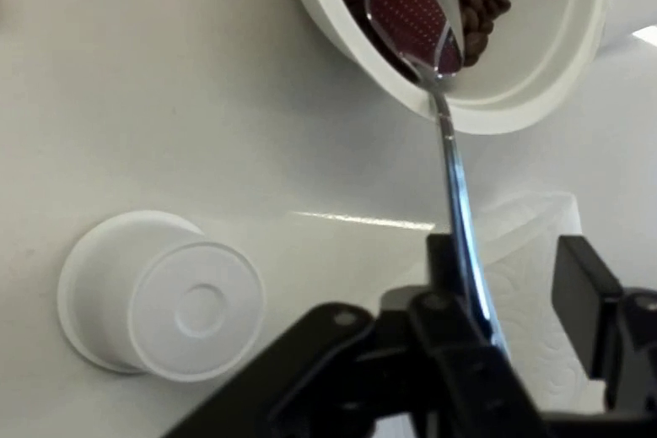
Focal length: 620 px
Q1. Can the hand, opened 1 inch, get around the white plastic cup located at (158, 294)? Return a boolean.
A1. false

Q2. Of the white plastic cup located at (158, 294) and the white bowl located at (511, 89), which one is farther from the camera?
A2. the white bowl

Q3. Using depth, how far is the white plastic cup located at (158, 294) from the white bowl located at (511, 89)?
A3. 5.8 inches

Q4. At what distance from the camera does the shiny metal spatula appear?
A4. 8.6 inches

